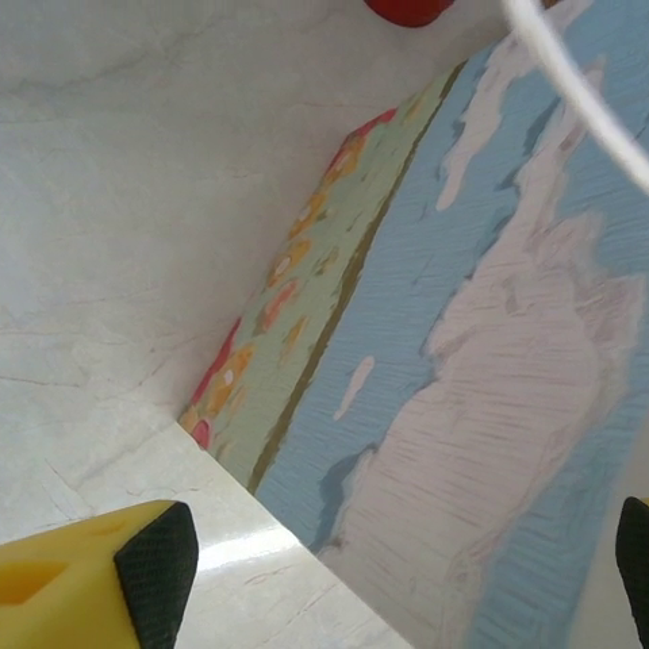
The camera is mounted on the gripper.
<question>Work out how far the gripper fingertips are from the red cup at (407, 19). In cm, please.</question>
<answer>36.4 cm</answer>
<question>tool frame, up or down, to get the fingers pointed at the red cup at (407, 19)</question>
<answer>up</answer>
